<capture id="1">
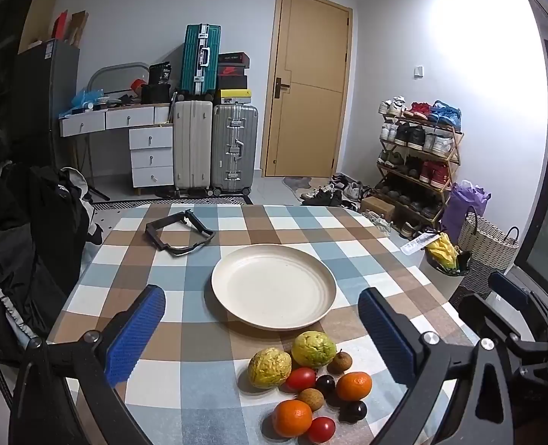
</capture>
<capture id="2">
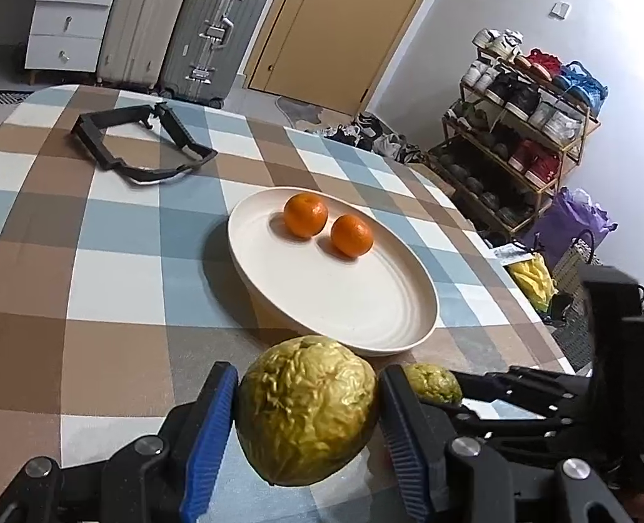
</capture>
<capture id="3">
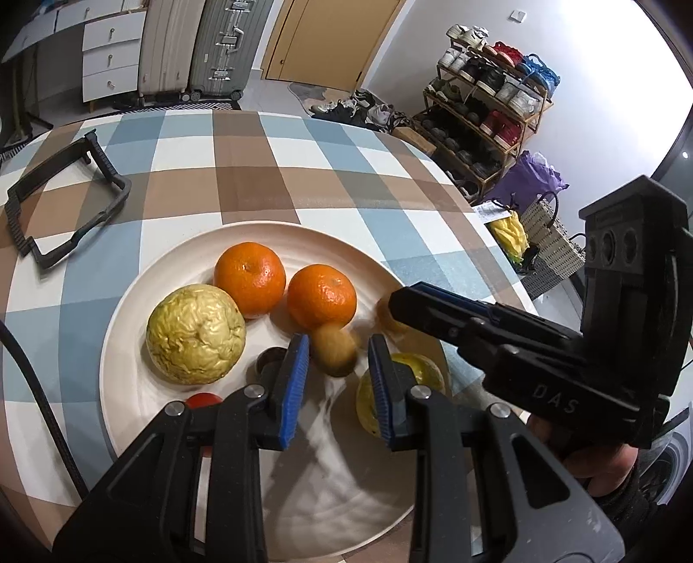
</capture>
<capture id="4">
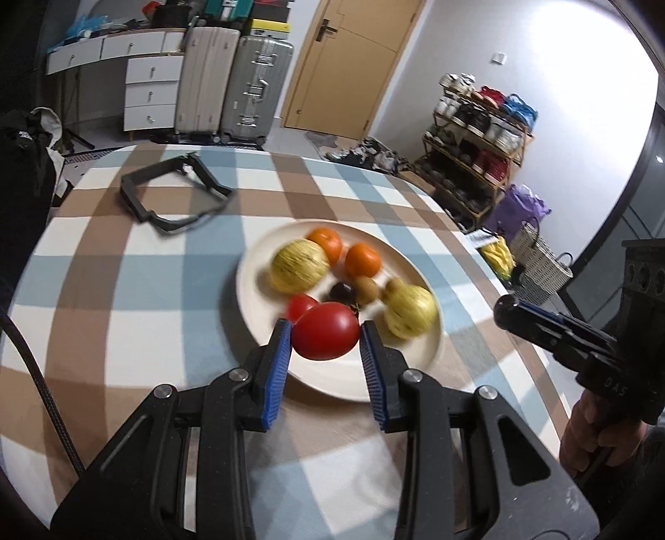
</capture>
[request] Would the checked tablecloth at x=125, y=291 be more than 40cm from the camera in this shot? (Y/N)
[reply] N
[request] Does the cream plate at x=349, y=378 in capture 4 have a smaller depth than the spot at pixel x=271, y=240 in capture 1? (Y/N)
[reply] Y
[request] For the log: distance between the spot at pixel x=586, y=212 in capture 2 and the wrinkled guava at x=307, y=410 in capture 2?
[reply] approximately 177.5cm
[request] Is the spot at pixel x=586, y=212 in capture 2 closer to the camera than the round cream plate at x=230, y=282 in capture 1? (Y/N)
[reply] N
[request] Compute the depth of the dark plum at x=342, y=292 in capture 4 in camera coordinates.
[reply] approximately 26.1cm
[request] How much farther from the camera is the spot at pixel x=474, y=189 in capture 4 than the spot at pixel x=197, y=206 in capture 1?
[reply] 89.7cm
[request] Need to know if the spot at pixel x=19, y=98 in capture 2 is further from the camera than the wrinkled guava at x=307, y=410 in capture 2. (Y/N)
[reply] Y
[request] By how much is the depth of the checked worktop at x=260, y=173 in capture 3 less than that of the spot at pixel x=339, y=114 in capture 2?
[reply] 252.7cm
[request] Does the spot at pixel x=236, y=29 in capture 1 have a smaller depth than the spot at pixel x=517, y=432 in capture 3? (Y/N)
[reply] N
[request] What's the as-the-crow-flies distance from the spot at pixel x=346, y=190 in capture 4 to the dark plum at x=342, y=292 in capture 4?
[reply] approximately 29.3cm
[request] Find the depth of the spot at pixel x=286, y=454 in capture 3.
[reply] approximately 13.2cm
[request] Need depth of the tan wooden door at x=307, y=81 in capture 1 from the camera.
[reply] approximately 240.3cm
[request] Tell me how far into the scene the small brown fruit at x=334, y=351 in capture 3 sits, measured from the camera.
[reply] approximately 13.3cm
